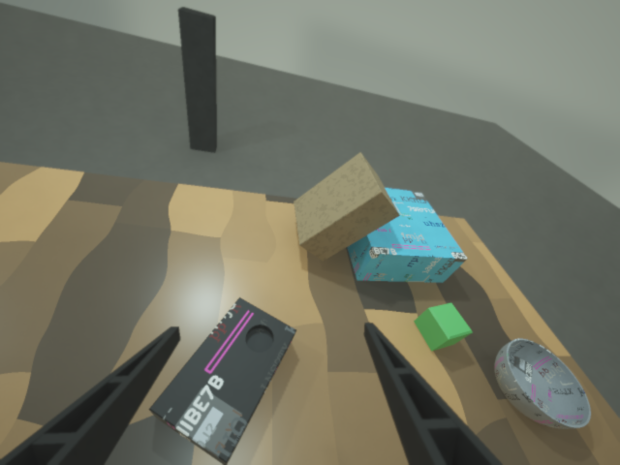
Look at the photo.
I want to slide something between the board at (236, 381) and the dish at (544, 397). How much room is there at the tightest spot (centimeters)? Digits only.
14

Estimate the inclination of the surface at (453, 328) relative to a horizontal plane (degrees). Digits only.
0

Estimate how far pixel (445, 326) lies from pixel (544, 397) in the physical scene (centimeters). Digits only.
9

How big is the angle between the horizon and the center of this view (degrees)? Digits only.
43

